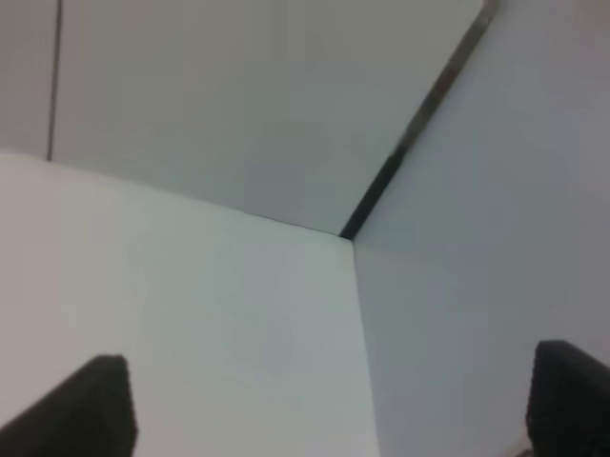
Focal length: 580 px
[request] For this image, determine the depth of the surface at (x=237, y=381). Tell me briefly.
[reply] Roughly 63.5 cm.
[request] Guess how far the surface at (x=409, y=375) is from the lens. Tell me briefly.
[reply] Depth: 66.2 cm.
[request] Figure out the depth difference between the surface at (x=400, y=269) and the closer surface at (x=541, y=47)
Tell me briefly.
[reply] Approximately 15.7 cm.
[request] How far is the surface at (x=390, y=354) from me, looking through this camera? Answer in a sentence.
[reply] It's roughly 71.1 cm from the lens.
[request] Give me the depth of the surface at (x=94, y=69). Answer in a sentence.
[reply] It's roughly 63.9 cm from the lens.
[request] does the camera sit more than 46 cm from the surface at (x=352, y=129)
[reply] yes
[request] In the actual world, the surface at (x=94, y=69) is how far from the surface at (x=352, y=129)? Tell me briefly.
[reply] Approximately 30.9 cm.
